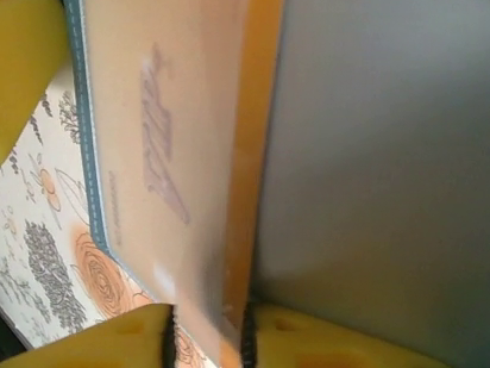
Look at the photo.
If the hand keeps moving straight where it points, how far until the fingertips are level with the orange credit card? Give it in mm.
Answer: 9 millimeters
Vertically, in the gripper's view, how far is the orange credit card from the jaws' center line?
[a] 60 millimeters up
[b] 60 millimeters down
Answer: a
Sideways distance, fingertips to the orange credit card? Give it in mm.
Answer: 5 millimeters to the left
